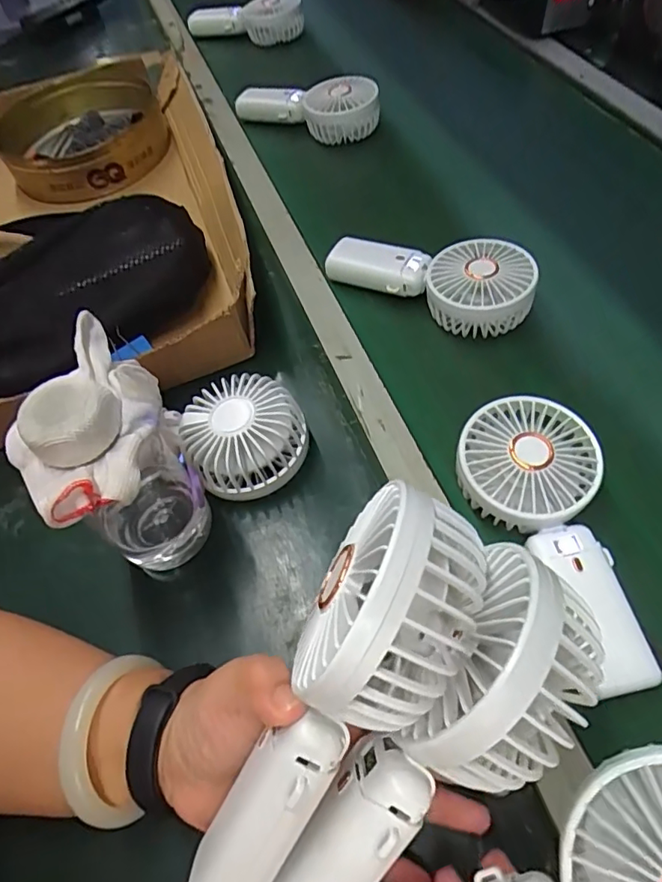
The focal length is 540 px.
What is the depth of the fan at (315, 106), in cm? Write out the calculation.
Edges: (237, 117), (379, 99)
Real size ≈ 17.9 cm
Size in pixels = √((379 - 237)² + (117 - 99)²) = 143 px
Depth = focal length × real size / size in pixels = 540 × 17.9 / 143 = 67.6 cm
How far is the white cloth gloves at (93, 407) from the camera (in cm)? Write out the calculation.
Edges: (138, 363), (39, 515)
Real size ≈ 9.3 cm
Size in pixels = √((138 - 39)² + (515 - 363)²) = 181 px
Depth = focal length × real size / size in pixels = 540 × 9.3 / 181 = 27.7 cm
